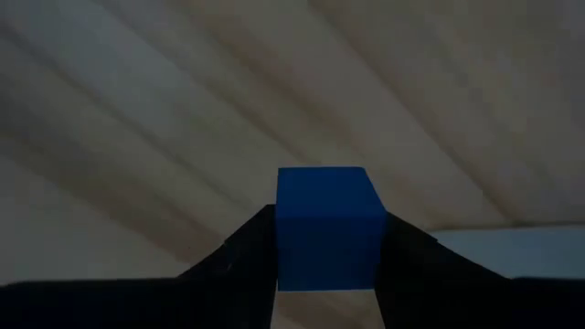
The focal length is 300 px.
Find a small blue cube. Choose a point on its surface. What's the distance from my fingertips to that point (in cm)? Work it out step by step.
Where the fingertips would meet: pixel (324, 216), depth ~ 10.9 cm
Small blue cube: pixel (330, 208), depth ~ 8.2 cm
Ahead = object depth - fingertip depth = 8.2 - 10.9 = -2.7 cm
Right of the fingertips ~ -0.1 cm
Down from the fingertips ~ -0.7 cm
Distance = sqrt(ahead**2 + right**2 + down**2) = sqrt((-2.7)**2 + (-0.1)**2 + (-0.7)**2) = 2.8 cm
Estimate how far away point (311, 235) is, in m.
0.083
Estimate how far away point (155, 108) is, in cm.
13.3
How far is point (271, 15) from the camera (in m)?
0.124
